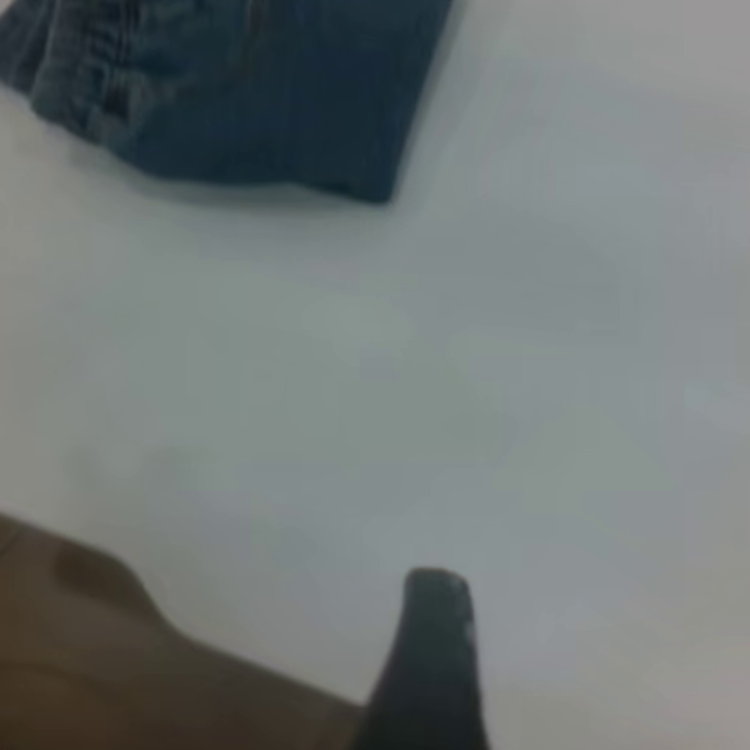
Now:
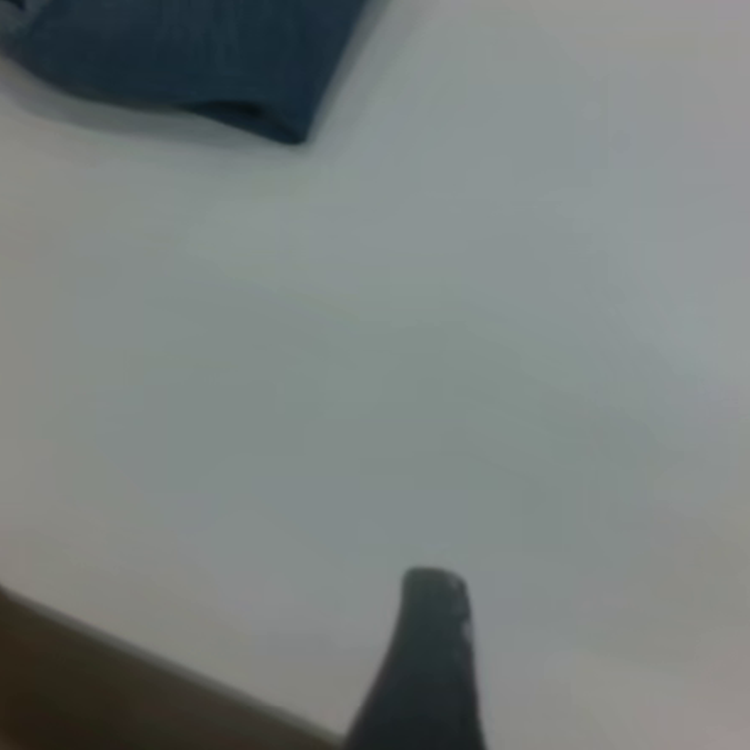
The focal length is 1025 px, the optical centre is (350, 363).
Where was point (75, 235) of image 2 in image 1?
[199, 323]
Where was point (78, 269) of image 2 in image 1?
[206, 355]
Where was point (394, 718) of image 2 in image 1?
on the gripper
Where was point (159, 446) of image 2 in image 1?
[293, 515]
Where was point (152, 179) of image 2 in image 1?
[258, 261]
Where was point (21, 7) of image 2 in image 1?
[125, 120]
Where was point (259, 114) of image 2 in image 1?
[344, 188]
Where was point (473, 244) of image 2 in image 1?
[548, 298]
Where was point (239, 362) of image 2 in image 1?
[350, 432]
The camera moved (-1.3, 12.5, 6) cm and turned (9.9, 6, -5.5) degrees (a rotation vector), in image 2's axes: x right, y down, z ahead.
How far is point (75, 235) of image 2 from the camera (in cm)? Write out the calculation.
In image 1: (199, 323)
Lens distortion: small
Corrected for the turn = (199, 323) rotated by (-9.9, -6, 5.5) degrees = (82, 482)
Disparity in y = 482 − 235 = 247 px
Pixels from centre = 482 − 363 = 119 px
Depth = (focal length × move down − pixels from centre × move ahead) / disparity = (1025 × 12.5 − 119 × 6) / 247 = (12812.5 − 714) / 247 = 12098.5 / 247 = 49.0 cm
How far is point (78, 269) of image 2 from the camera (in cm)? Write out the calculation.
In image 1: (206, 355)
Lens distortion: small
Corrected for the turn = (206, 355) rotated by (-9.9, -6, 5.5) degrees = (85, 516)
Disparity in y = 516 − 269 = 247 px
Pixels from centre = 516 − 363 = 153 px
Depth = (focal length × move down − pixels from centre × move ahead) / disparity = (1025 × 12.5 − 153 × 6) / 247 = (12812.5 − 918) / 247 = 11894.5 / 247 = 48.2 cm
